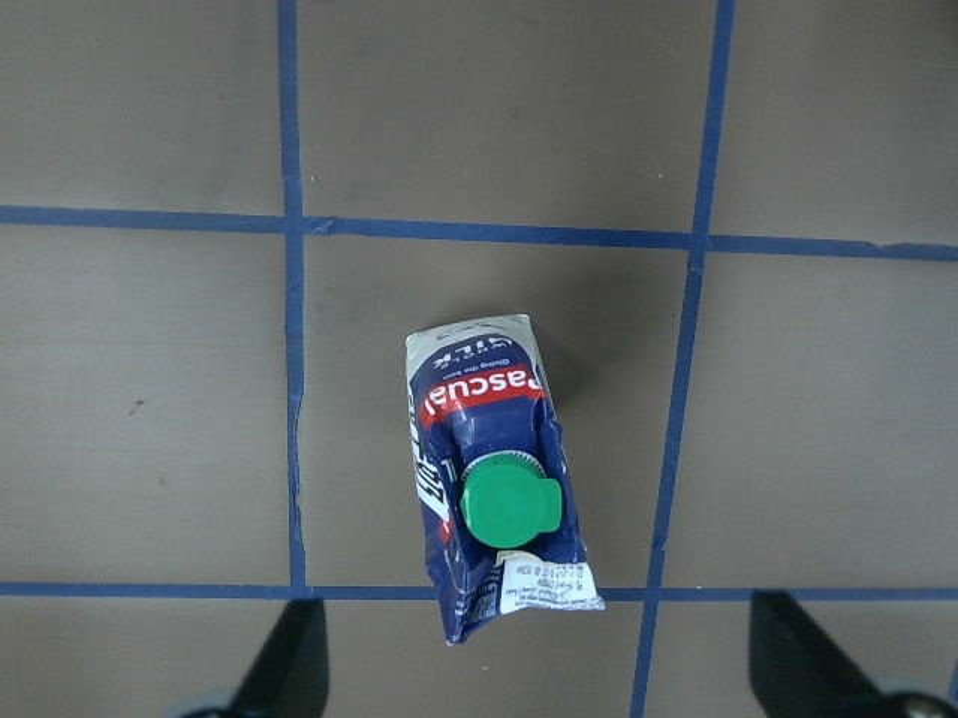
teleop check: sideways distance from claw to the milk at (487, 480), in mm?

left 10 mm

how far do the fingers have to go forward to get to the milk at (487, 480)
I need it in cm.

about 8 cm

